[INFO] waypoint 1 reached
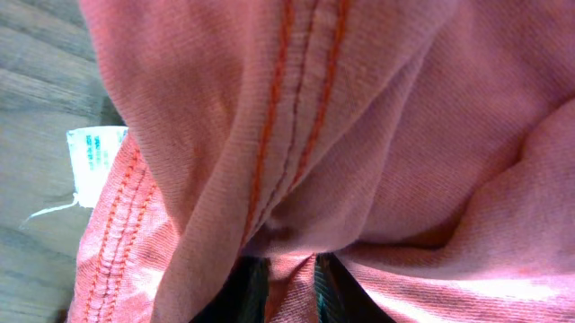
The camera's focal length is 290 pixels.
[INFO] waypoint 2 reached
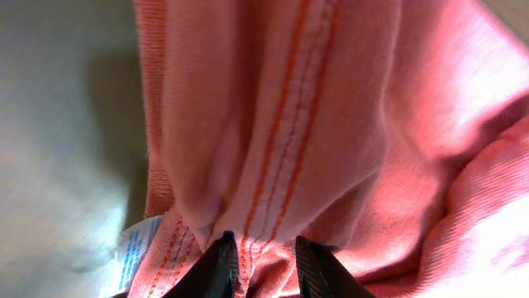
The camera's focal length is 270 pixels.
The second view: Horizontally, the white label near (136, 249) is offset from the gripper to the left.
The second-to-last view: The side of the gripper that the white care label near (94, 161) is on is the left.
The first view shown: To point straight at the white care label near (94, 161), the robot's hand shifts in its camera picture up.
